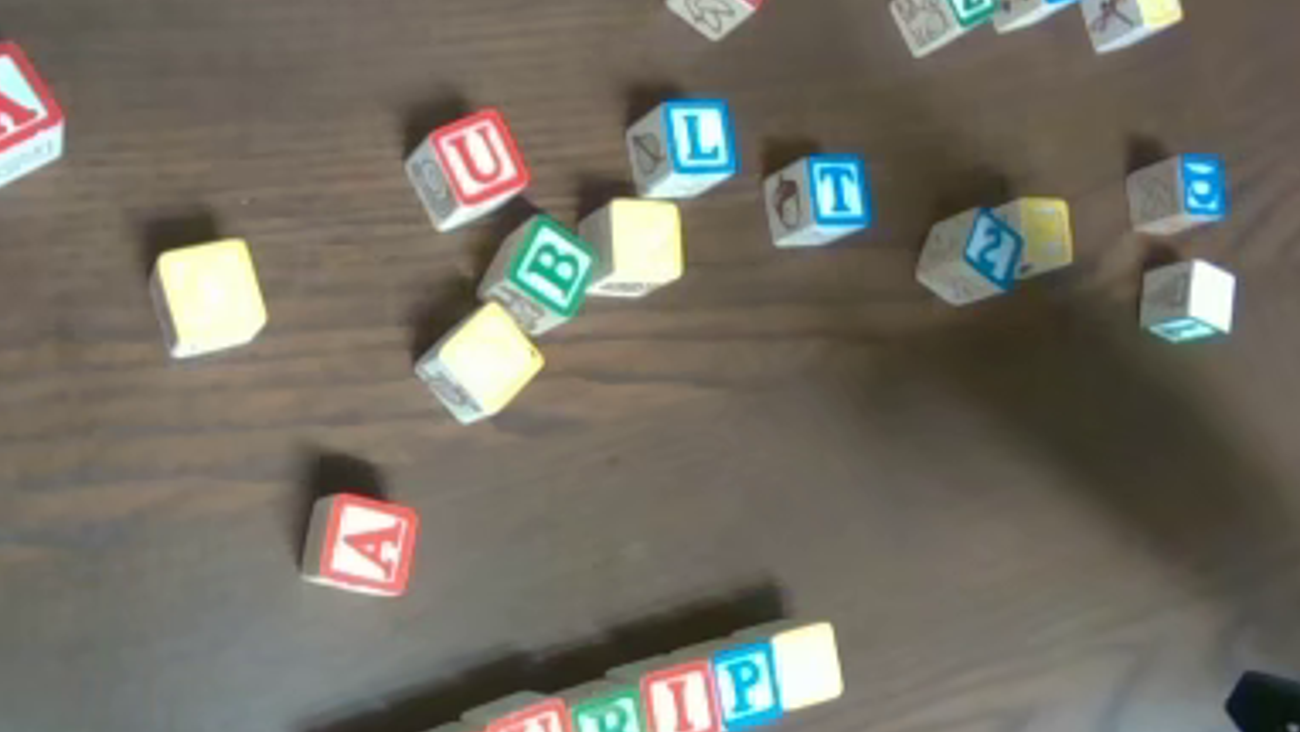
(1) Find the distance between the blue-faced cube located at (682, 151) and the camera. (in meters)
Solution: 0.436 meters.
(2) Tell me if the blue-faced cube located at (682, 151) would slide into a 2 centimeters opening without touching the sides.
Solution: No.
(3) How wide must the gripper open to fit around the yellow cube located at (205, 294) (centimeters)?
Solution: 3.2 centimeters.
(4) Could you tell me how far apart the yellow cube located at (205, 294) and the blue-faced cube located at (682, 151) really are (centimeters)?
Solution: 19.7 centimeters.
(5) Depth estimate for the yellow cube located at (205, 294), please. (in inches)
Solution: 14.3 inches.
